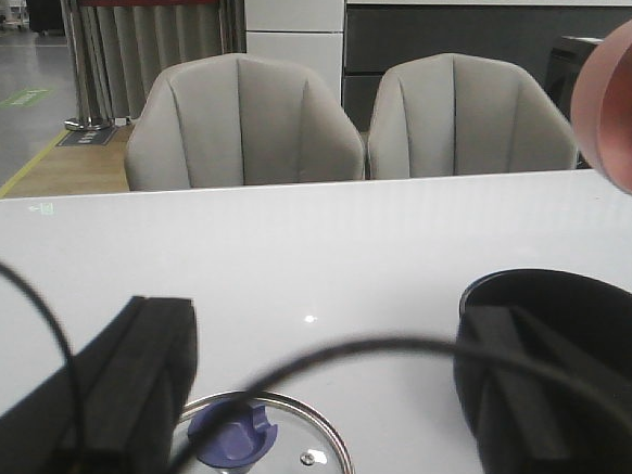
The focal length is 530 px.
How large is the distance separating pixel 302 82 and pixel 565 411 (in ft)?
3.593

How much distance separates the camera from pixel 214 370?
20.10 inches

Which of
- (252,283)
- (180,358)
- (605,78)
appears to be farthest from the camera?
(252,283)

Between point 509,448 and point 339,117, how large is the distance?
3.445ft

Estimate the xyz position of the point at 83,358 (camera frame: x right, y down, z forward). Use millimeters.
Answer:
(-42, 22, 99)

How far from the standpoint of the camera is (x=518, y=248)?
28.48 inches

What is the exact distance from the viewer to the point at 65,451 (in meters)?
0.080

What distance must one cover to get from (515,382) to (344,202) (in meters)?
0.758

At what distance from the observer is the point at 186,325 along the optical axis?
0.111 metres

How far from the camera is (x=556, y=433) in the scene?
3.40 inches

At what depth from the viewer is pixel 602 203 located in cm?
85.7

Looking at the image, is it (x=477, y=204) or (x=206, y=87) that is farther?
(x=206, y=87)

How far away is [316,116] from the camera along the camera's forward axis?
1.106m

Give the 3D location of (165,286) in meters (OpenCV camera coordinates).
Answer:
(-0.175, 0.058, 0.633)

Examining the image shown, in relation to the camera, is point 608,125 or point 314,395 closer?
point 608,125

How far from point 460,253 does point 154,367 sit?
65.5cm

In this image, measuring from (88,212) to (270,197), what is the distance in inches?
10.65

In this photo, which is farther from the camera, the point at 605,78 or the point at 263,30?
the point at 263,30

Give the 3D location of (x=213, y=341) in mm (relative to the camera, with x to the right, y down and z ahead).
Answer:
(-103, 105, 547)

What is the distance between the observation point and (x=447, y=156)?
1231mm

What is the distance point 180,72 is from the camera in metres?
1.081

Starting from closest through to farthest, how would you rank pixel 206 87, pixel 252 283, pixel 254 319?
pixel 254 319
pixel 252 283
pixel 206 87

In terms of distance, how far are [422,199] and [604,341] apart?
1.392ft
